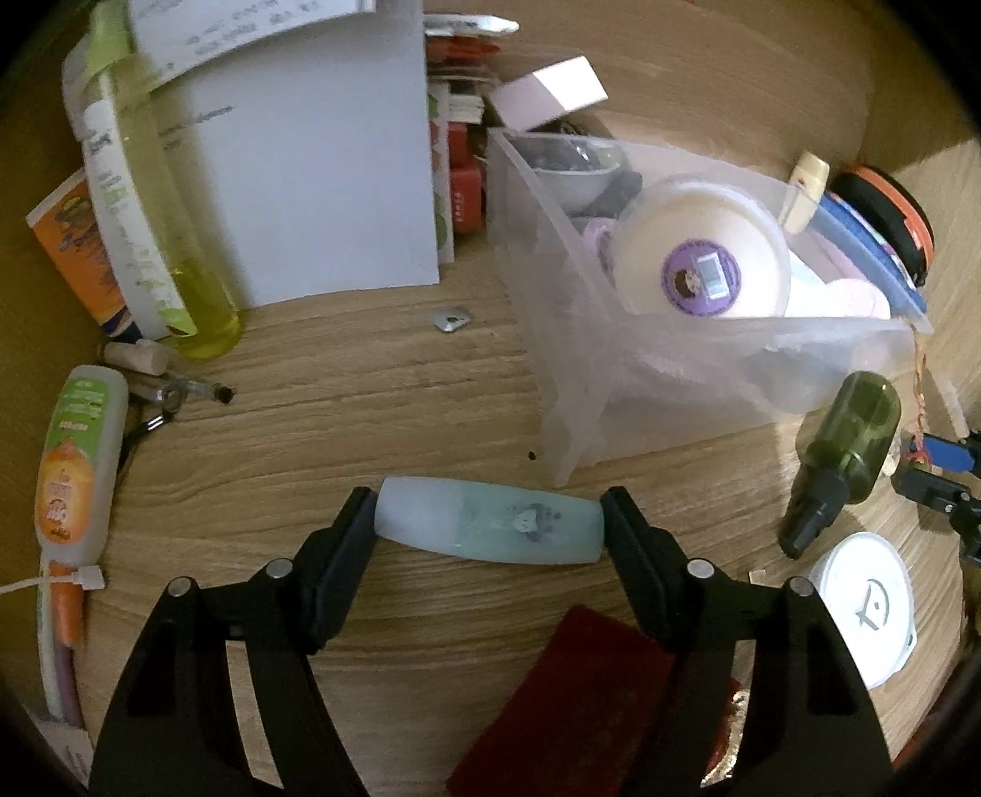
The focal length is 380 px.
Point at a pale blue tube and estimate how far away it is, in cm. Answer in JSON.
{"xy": [488, 529], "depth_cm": 10.7}
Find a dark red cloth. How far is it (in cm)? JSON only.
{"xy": [571, 693], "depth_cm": 8.6}
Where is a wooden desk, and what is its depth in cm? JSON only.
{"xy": [344, 430], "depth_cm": 14.6}
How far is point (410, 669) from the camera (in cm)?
9.4
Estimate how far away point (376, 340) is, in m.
0.176
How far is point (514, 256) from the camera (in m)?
0.163
